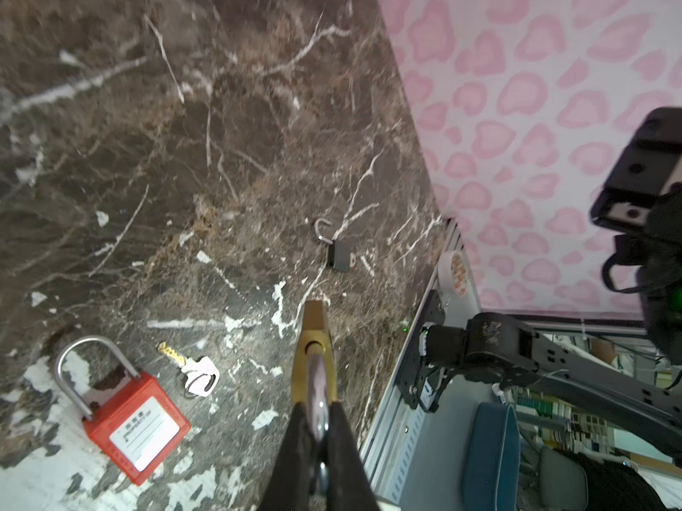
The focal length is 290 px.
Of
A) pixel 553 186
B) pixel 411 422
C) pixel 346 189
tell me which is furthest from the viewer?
pixel 553 186

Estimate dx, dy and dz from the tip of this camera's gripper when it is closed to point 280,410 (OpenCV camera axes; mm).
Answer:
(-49, 86, 172)

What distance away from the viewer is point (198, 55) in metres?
0.221

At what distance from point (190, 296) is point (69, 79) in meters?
0.145

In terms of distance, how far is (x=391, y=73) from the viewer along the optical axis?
0.491m

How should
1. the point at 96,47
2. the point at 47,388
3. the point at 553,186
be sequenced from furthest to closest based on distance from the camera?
the point at 553,186
the point at 96,47
the point at 47,388

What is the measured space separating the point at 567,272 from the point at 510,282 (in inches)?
4.38

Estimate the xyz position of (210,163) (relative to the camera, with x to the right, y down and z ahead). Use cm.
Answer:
(-10.7, -7.0, 22.4)

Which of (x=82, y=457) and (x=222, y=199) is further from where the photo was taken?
(x=222, y=199)

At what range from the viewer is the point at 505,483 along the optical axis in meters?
0.669

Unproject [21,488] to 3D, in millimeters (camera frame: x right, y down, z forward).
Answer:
(-165, 113, 132)

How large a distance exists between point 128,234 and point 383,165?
35.9 cm

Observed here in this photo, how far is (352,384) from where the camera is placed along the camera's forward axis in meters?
0.358

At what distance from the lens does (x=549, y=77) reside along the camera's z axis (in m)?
0.503

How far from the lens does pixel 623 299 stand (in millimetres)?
648

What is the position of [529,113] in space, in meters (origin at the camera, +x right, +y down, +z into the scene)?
(0.332, -0.236, 0.542)

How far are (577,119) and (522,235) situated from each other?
0.227 meters

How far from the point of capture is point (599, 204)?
0.688 ft

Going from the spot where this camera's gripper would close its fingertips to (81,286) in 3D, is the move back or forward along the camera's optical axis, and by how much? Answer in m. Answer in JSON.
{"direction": "forward", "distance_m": 0.063}

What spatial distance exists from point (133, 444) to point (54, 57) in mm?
217

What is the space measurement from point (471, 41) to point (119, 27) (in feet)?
1.780

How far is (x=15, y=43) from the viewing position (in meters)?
0.139

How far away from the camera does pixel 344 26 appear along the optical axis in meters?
0.388

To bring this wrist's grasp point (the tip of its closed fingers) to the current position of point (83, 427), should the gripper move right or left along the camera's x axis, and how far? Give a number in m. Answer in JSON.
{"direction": "left", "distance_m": 0.141}

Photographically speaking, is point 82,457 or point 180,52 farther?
point 180,52

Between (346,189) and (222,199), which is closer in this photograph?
(222,199)

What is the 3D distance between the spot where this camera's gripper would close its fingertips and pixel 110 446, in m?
0.140
